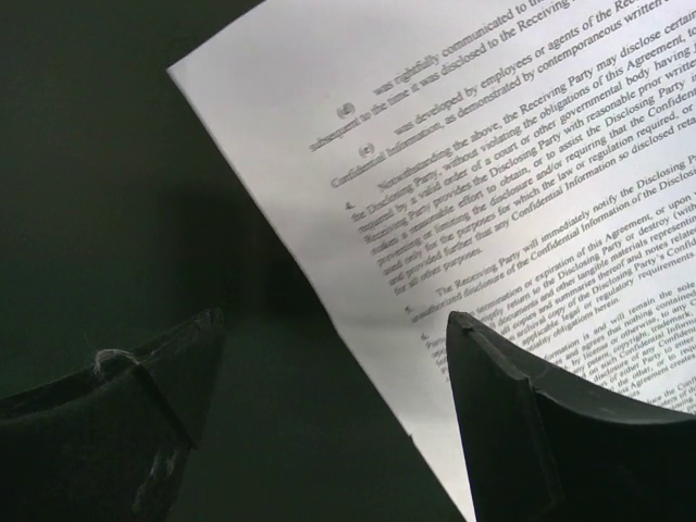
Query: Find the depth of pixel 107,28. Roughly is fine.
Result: 5 inches
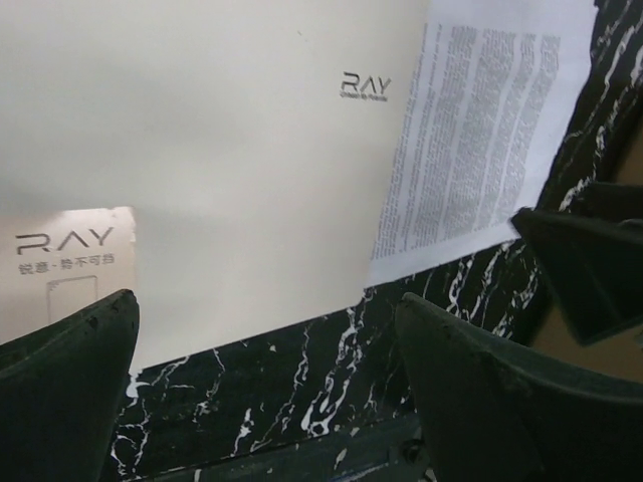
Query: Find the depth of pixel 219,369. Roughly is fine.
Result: 11 inches
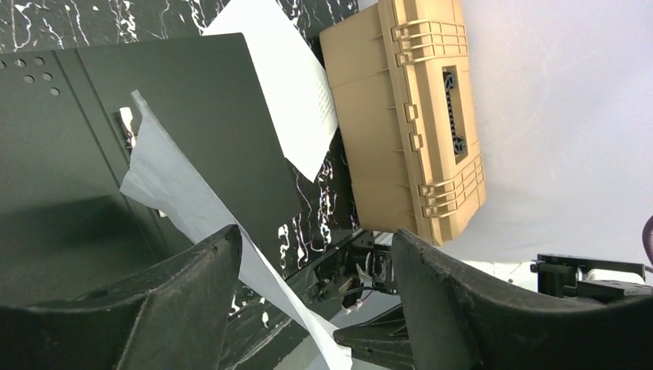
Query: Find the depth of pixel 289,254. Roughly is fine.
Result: 22 inches
